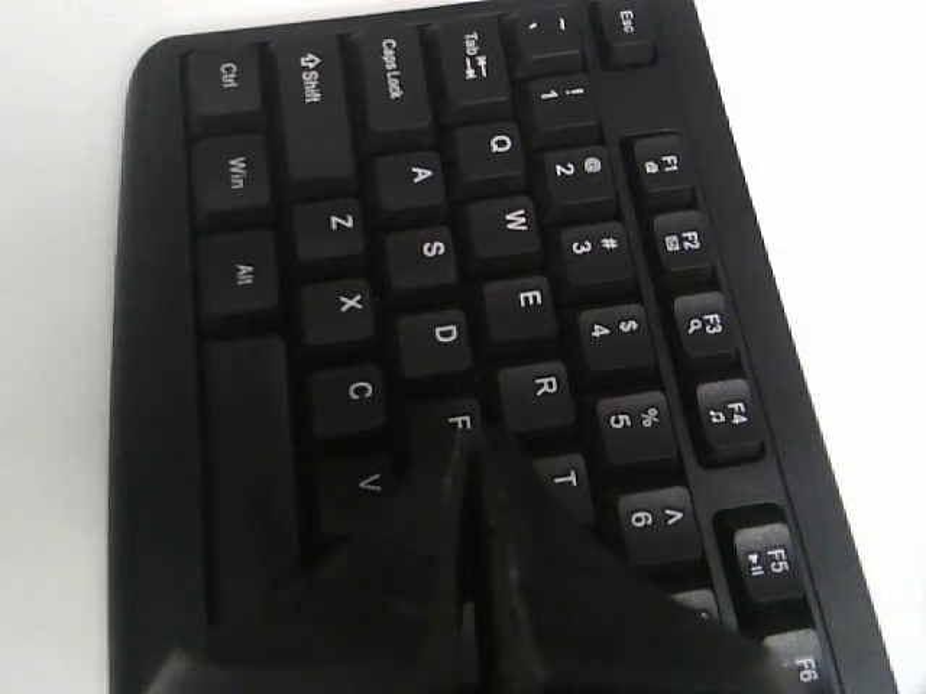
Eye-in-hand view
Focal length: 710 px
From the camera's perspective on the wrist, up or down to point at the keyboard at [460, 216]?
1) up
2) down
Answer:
1
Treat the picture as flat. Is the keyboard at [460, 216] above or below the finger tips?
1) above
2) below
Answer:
1
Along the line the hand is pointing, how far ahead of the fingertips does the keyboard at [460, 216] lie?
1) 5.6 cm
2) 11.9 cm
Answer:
1
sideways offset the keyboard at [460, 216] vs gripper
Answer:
Left by 0.1 cm
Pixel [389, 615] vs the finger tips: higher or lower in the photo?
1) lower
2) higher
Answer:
1
